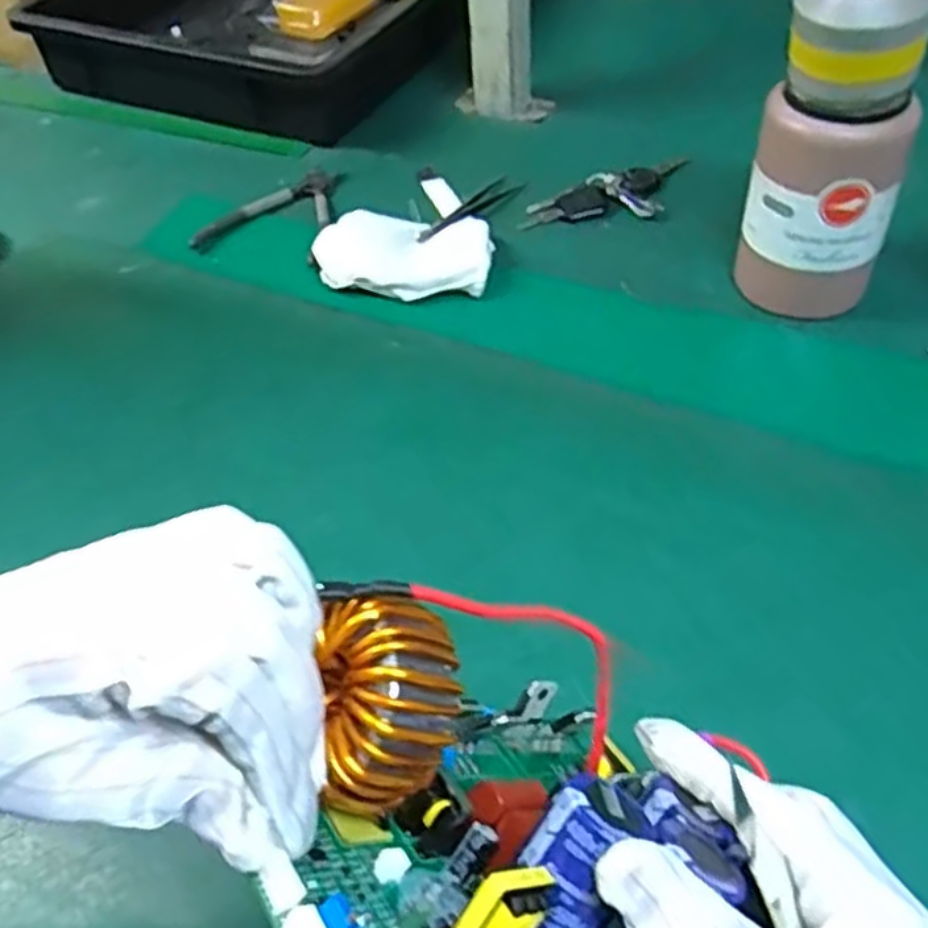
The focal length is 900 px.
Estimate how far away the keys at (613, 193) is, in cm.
72.4
